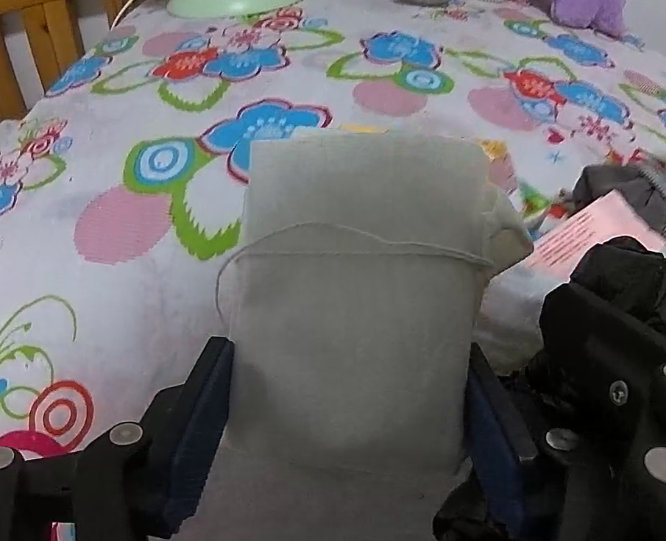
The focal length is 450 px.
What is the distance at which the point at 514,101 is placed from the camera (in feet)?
1.02

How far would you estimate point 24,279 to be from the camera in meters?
0.19

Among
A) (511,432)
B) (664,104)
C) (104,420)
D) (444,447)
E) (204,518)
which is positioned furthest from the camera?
(664,104)

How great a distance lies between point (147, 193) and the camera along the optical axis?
0.23 metres

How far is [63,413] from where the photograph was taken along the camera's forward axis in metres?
0.15

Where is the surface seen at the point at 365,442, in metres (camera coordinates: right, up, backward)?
(0.008, -0.042, -0.105)

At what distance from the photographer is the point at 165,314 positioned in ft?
0.60

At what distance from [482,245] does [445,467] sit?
0.05 meters

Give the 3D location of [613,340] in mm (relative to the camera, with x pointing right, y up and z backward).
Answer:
(60, -16, -83)

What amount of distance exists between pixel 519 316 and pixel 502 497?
89 mm

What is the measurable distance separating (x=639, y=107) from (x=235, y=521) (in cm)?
43.1

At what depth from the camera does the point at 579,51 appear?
0.40 metres

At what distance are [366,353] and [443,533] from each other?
5.2 cm

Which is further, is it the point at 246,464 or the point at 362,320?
the point at 246,464

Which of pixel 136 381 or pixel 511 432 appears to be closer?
pixel 511 432

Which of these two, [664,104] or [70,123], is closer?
[70,123]

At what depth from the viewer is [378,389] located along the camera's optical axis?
4.11 inches

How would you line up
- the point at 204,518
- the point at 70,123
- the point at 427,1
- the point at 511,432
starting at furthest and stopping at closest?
the point at 427,1 > the point at 70,123 > the point at 204,518 > the point at 511,432

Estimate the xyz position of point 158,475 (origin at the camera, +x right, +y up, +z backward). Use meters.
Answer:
(-0.031, -0.037, -0.071)

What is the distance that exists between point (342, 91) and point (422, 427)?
0.27 metres

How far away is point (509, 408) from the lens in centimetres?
8.7

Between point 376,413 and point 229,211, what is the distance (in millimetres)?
150

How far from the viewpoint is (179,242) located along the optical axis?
21.1 centimetres
